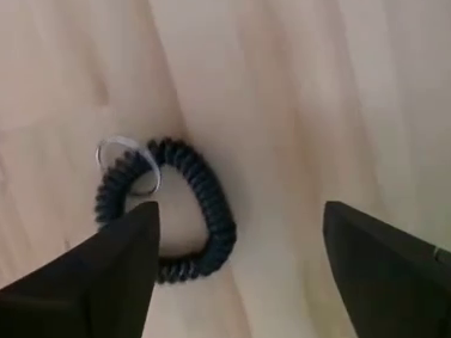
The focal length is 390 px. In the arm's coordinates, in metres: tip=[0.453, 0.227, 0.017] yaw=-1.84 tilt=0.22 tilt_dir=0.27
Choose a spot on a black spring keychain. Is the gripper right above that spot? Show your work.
Black spring keychain: pixel (212, 204)
Spot straight below the gripper: (246, 205)
Offset right in the image ≈ -0.011 m
Offset up in the image ≈ 0.001 m
Image right, in the arm's axes = (cos(yaw), sin(yaw)) = (cos(-1.84), sin(-1.84)) = (-0.266, -0.964)
Image up, in the arm's axes = (-sin(yaw), cos(yaw)) = (0.964, -0.266)
Move = offset right · image right + offset up · image up = -0.011 · (-0.266, -0.964) + 0.001 · (0.964, -0.266) = (0.004, 0.010) m
Target = tip + move = (0.453, 0.227) + (0.004, 0.010) = (0.457, 0.237) m
Distance to move = √(0.004² + 0.010²) = 0.011 m
Lined up (within 0.02 m)? 0.011 < 0.02, so yes
